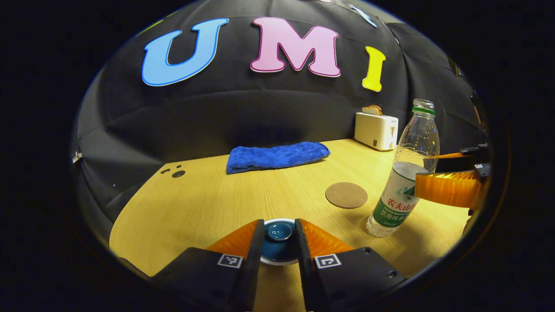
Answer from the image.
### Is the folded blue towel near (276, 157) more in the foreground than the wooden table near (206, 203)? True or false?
False

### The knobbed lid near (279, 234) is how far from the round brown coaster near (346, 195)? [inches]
8.0 in

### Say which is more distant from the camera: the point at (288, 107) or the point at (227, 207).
The point at (288, 107)

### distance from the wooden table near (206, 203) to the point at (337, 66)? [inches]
27.1 in

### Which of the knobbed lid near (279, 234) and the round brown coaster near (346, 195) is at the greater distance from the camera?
The round brown coaster

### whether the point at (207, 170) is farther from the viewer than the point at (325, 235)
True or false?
True

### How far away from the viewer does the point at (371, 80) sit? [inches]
18.8 in

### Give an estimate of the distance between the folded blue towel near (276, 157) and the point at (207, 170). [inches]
9.6 in

